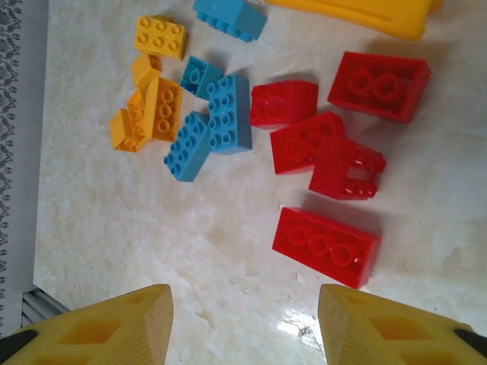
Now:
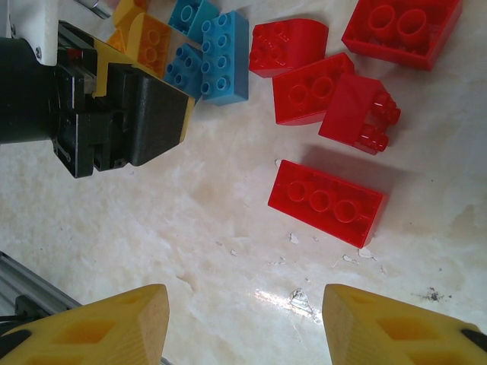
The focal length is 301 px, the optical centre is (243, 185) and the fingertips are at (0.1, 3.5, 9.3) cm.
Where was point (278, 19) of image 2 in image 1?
[273, 79]
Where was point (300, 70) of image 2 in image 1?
[294, 126]
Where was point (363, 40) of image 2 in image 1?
[346, 100]
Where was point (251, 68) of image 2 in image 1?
[252, 124]
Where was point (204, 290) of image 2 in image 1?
[221, 326]
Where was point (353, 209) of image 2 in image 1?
[347, 253]
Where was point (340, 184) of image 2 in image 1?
[335, 230]
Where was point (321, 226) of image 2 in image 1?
[320, 269]
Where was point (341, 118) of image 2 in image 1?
[327, 174]
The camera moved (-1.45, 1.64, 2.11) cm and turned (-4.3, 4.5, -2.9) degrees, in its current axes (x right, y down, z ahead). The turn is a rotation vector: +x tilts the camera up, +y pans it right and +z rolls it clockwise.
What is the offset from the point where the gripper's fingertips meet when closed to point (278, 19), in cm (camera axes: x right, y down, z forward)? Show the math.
Same point in image 1: (273, 79)
Lens distortion: small
With the camera's turn undone = (273, 79) rotated by (4.3, -4.5, 2.9) degrees = (256, 55)
Disparity in y = 55 - 19 = 36 px
Pixels from centre = 55 - 185 = -130 px
Depth = (focal length × move down - pixels from centre × move ahead) / disparity = (301 × 1.64 - (-130) × 2.11) / 36 = (493.64 - (-274.3)) / 36 = 767.94 / 36 = 21.3 cm
Right of the camera ≈ 2.5 cm
Down from the camera ≈ -11.9 cm
From the fingertips = (right, down, depth) - fingertips = (2.5, -11.9, 21.3) - (0.1, 3.5, 9.3) = (2.4, -15.4, 12.0) cm
Would the fingertips close on that exact spot? no
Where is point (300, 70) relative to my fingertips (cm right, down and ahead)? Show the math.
Same point in image 1: (294, 126)
Lens distortion: small
With the camera's turn undone = (294, 126) rotated by (4.3, -4.5, 2.9) degrees = (274, 105)
Disparity in y = 105 - 70 = 35 px
Pixels from centre = 105 - 185 = -80 px
Depth = (focal length × move down - pixels from centre × move ahead) / disparity = (301 × 1.64 - (-80) × 2.11) / 35 = (493.64 - (-168.8)) / 35 = 662.44 / 35 = 18.9 cm
Right of the camera = (x - centre x) × depth / focal length = (300 - 243) × 18.9 / 301 = 3.6 cm
Down from the camera = (y - centre y) × depth / focal length = (70 - 185) × 18.9 / 301 = -7.2 cm
From the fingertips = (right, down, depth) - fingertips = (3.6, -7.2, 18.9) - (0.1, 3.5, 9.3) = (3.5, -10.7, 9.6) cm
Would the fingertips close on that exact spot? no
